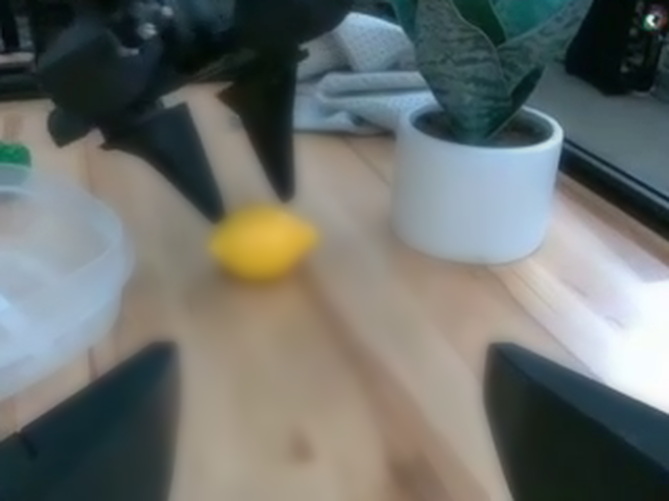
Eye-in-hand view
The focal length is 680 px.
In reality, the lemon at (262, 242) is 5cm wide.
